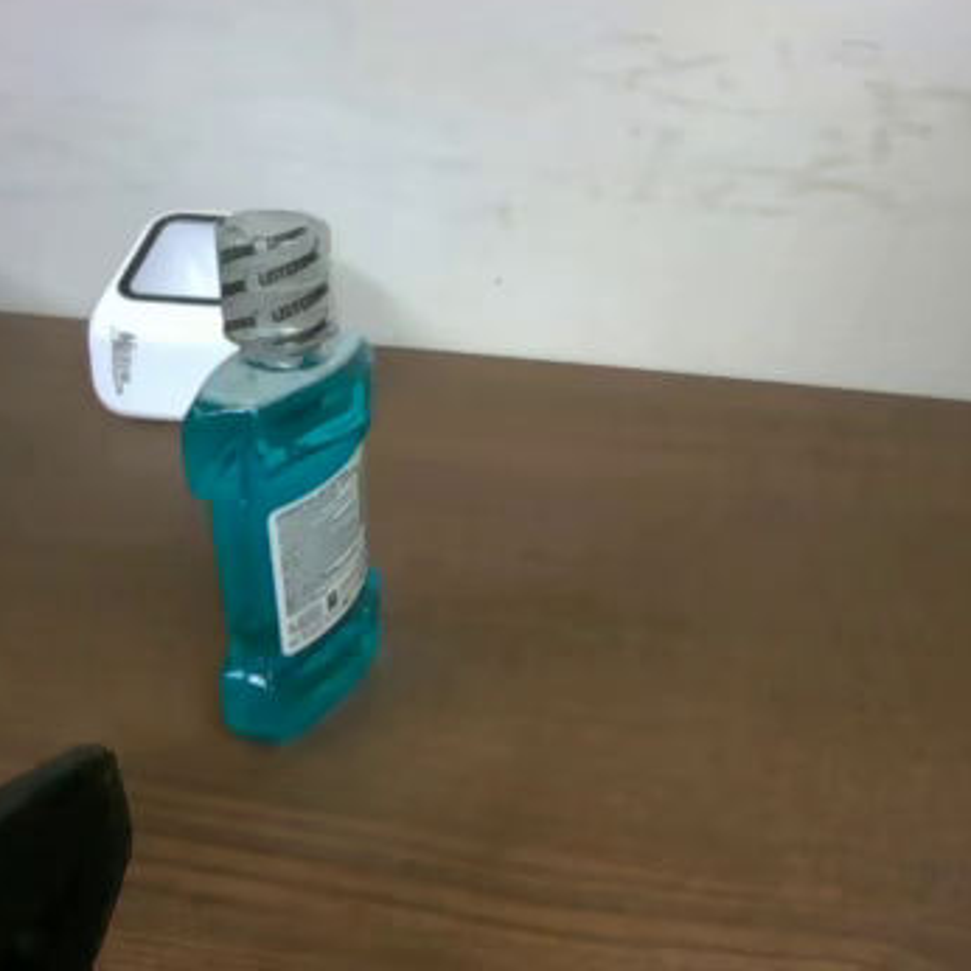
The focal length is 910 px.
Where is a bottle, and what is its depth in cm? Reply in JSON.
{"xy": [276, 425], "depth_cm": 26.3}
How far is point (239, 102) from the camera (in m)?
0.570
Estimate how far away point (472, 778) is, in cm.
31.1
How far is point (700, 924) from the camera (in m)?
0.269
